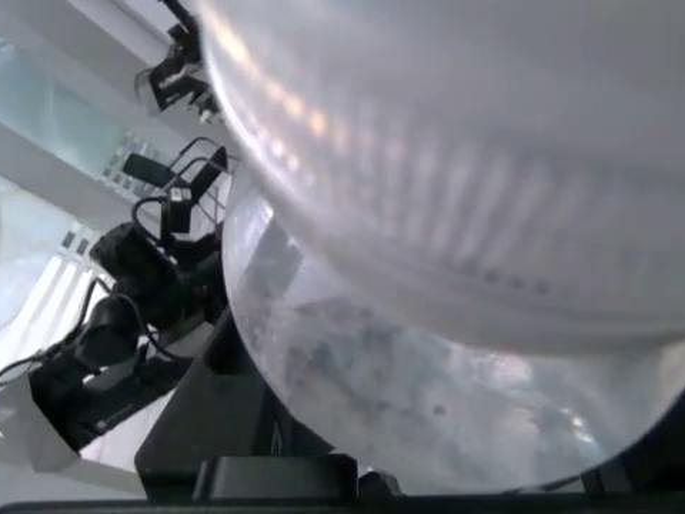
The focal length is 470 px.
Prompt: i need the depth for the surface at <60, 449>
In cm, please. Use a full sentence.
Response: The range from the camera to the surface at <60, 449> is 55.6 cm.

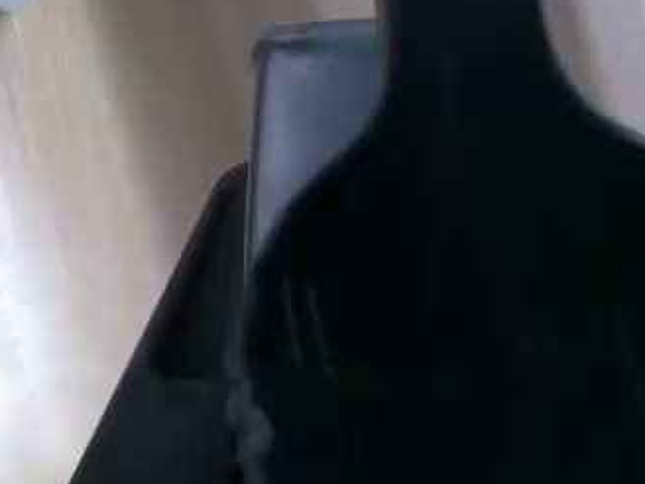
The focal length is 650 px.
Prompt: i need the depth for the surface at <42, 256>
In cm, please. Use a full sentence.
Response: The range from the camera to the surface at <42, 256> is 32.9 cm.

